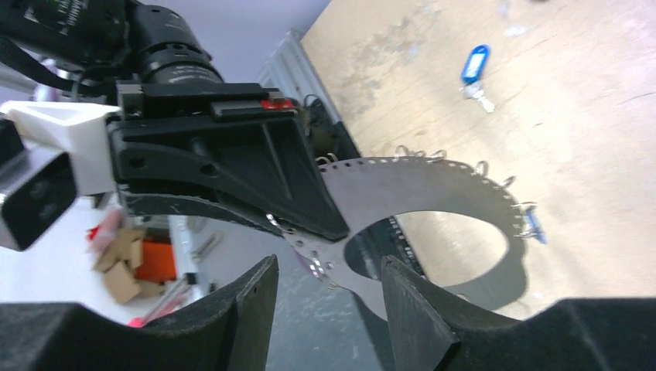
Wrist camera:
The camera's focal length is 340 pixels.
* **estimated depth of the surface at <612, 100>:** 31.6 cm
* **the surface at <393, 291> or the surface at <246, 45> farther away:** the surface at <246, 45>
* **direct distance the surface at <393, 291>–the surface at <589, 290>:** 30.0 cm
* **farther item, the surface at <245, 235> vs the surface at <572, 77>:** the surface at <245, 235>
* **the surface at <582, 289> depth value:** 31.0 cm
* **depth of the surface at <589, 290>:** 30.7 cm
